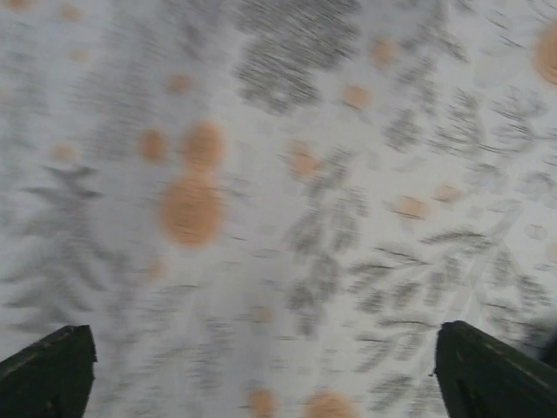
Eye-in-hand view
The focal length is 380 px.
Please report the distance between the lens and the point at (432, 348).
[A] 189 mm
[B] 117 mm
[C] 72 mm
A

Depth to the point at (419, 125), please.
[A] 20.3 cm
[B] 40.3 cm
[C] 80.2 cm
A

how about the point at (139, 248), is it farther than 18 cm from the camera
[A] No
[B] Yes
B

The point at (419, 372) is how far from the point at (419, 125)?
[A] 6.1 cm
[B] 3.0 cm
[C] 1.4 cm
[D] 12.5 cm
D

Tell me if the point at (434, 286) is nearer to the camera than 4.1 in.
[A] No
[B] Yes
A

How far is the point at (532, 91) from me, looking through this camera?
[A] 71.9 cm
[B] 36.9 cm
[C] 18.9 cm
C

